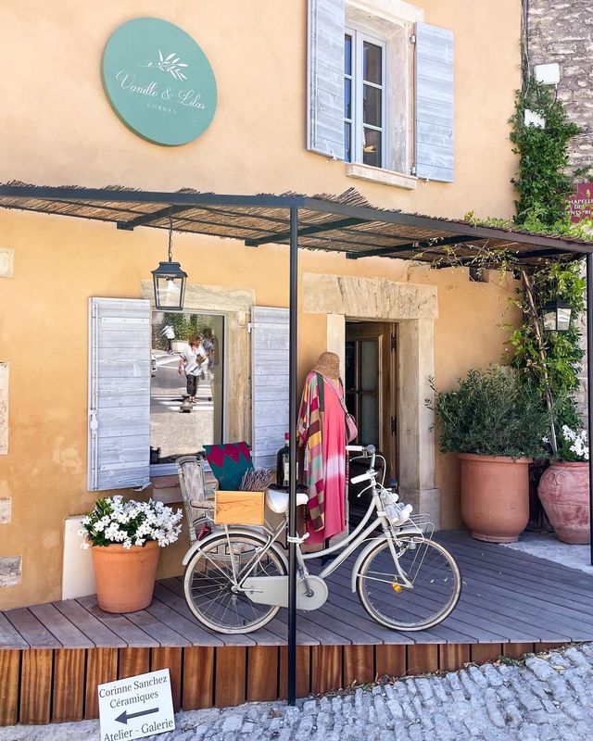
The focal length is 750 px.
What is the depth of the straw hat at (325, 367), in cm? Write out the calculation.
Edge pixels: (328, 351), (328, 378)
Physical span: about 21.3 cm
Apparent span = 378 - 351 = 27 px
Depth = focal length * physical span / apparent span = 750 * 21.3 / 27 = 591.7 cm
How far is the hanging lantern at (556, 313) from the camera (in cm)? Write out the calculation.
Edge pixels: (557, 299), (557, 331)
Physical span: about 28.0 cm
Apparent span = 331 - 299 = 32 px
Depth = focal length * physical span / apparent span = 750 * 28.0 / 32 = 656.2 cm
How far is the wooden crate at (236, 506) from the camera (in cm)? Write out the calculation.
Edge pixels: (213, 508), (265, 508)
Physical span: about 30.3 cm
Apparent span = 265 - 213 = 52 px
Depth = focal length * physical span / apparent span = 750 * 30.3 / 52 = 437.0 cm
